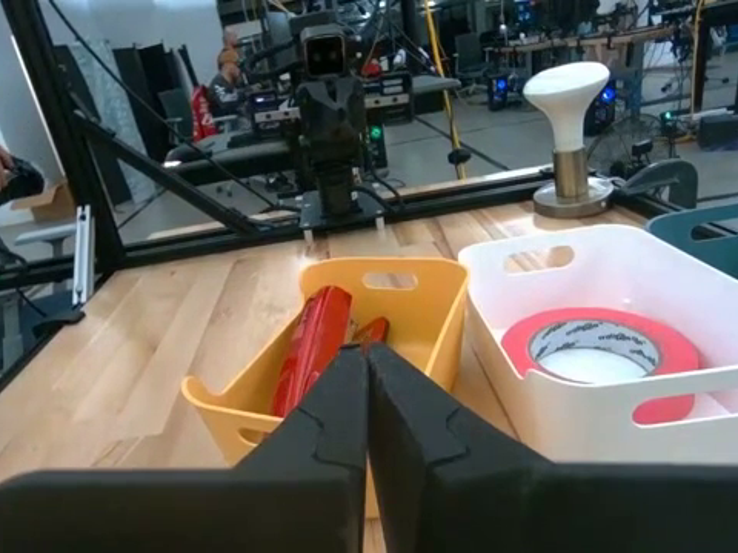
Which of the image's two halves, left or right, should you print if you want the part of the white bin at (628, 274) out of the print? Left.
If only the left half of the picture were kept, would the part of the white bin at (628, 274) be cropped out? Yes.
